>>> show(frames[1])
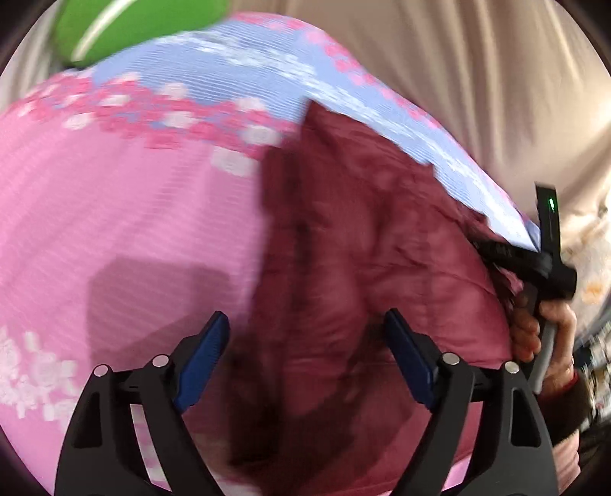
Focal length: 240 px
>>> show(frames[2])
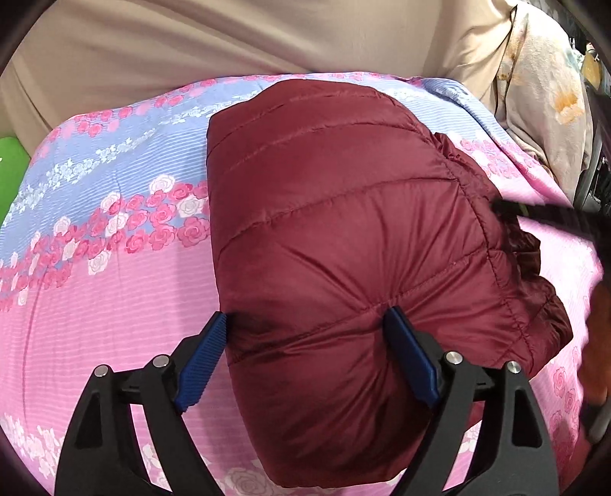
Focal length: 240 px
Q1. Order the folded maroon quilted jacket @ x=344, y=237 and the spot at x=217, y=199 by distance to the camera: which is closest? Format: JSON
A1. {"result": "folded maroon quilted jacket @ x=344, y=237"}

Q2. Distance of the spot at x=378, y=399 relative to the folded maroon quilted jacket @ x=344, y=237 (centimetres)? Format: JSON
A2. {"result_cm": 8.2}

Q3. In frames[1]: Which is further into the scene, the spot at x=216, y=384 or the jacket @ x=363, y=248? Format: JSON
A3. {"result": "jacket @ x=363, y=248"}

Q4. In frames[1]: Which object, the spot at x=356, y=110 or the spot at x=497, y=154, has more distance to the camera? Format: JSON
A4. {"result": "spot at x=497, y=154"}

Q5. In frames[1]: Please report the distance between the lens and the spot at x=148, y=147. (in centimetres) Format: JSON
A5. {"result_cm": 15.9}

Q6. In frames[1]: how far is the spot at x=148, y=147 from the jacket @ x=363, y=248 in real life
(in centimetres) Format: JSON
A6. {"result_cm": 20.0}

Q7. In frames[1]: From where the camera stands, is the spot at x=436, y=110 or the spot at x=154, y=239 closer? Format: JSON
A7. {"result": "spot at x=154, y=239"}

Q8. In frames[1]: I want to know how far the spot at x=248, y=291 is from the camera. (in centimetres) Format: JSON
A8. {"result_cm": 14.2}

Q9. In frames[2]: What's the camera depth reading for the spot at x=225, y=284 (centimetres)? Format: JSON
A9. {"result_cm": 12.1}

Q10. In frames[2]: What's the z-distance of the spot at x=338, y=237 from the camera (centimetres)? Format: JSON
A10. {"result_cm": 11.8}

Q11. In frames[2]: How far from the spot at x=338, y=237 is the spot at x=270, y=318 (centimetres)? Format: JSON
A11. {"result_cm": 5.1}

